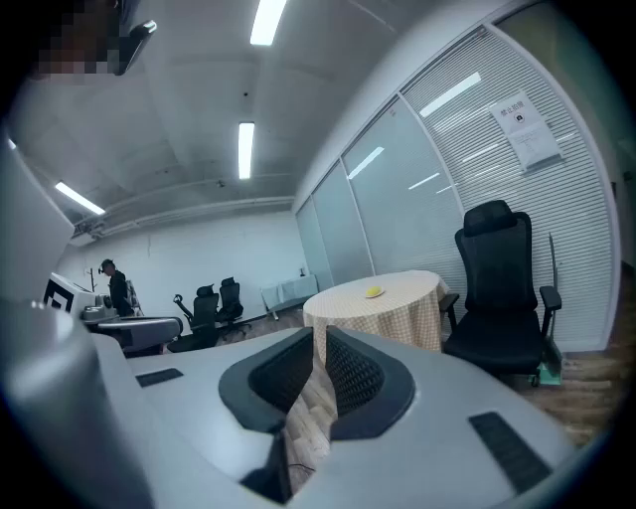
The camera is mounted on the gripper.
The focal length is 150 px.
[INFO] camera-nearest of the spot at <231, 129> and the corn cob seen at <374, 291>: the corn cob seen at <374, 291>
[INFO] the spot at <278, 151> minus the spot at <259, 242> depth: -0.59 meters
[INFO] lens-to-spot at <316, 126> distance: 2.17 meters
